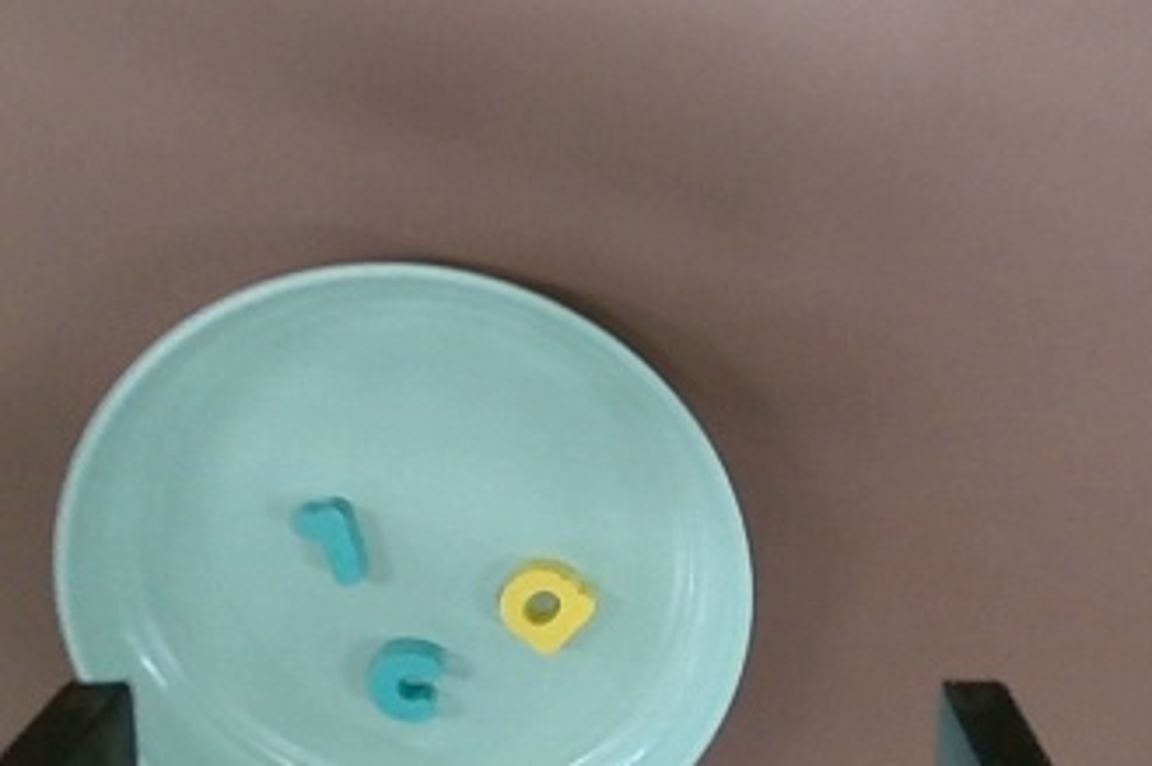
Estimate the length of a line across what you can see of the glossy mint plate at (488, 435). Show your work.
Real size ≈ 19.7 cm
Edges: (57, 578), (751, 578)
Apparent size = 751 - 57 = 694 px
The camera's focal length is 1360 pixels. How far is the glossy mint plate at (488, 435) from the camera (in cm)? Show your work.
Distance from the camera = focal length * real size / apparent size = 1360 * 19.7 / 694 = 38.6 cm
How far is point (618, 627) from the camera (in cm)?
40.7
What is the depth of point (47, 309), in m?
0.393
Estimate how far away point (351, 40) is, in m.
0.374
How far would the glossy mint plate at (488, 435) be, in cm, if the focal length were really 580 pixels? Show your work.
Distance from the camera = focal length * real size / apparent size = 580 * 19.7 / 694 = 16.5 cm
